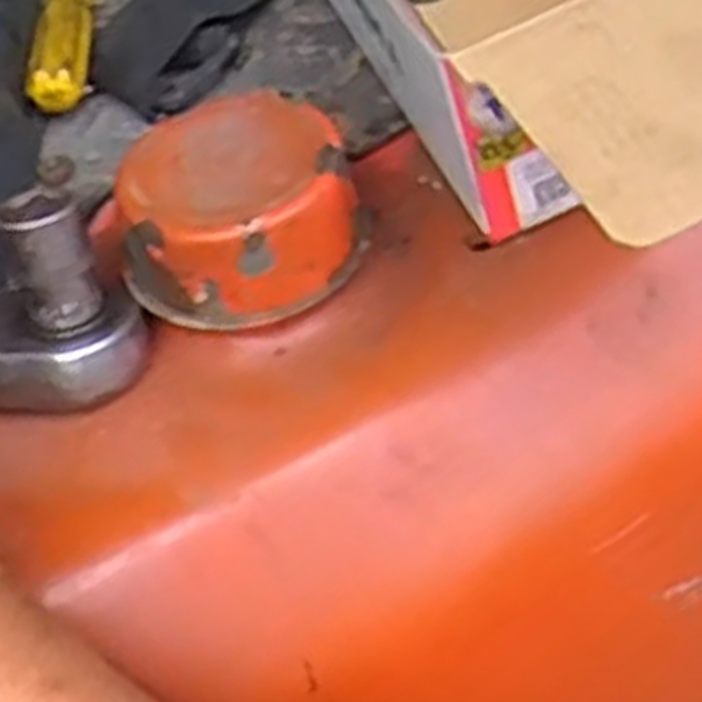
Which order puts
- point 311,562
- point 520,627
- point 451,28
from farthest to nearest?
point 451,28 > point 520,627 > point 311,562

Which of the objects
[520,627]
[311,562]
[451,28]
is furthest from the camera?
[451,28]

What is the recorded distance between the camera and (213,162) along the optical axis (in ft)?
1.000

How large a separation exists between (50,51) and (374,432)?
168 mm

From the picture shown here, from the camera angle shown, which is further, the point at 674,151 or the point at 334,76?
the point at 334,76

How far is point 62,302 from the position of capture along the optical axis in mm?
295

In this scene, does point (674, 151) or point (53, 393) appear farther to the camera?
point (53, 393)

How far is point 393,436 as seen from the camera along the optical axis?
0.982 feet

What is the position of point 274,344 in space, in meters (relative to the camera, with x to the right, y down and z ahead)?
(-0.019, -0.002, 0.314)

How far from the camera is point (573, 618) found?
1.087 ft

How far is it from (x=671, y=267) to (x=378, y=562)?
0.103 meters

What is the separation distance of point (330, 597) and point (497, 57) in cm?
12.9

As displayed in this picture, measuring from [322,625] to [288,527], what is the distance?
0.024 metres

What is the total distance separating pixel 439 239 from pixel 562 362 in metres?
0.047

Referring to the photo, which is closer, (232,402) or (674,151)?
(674,151)

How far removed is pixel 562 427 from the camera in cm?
31.2

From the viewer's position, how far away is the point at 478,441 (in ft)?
0.998

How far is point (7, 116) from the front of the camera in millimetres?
362

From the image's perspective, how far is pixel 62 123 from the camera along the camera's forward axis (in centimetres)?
38.7

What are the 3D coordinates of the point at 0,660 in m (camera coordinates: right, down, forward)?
(-0.060, 0.053, 0.225)

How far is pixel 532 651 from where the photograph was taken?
0.331 meters

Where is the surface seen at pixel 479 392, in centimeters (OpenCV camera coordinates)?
(3.1, 1.0, 30.4)

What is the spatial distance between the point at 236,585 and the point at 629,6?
155mm
